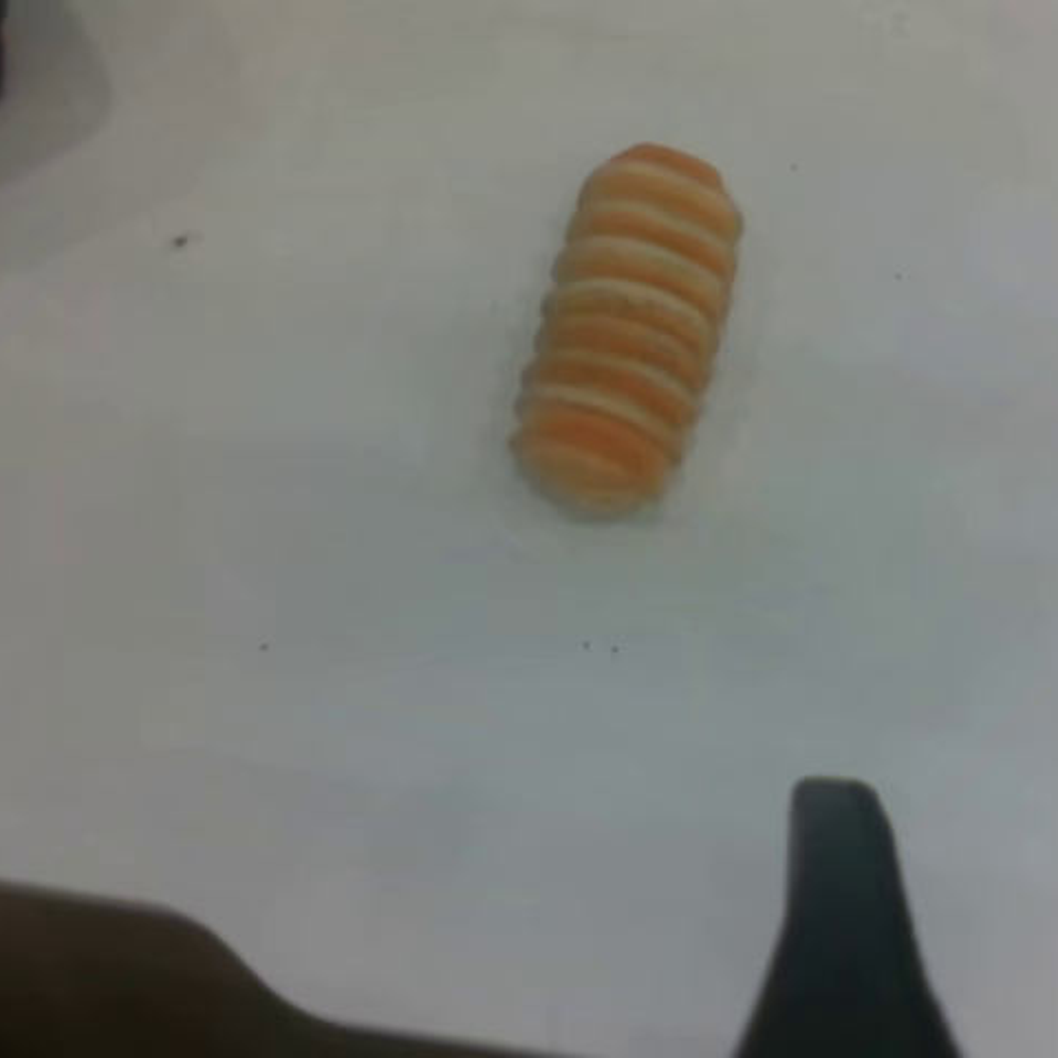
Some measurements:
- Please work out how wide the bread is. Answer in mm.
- Approximately 62 millimetres.
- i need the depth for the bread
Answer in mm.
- Approximately 468 millimetres.
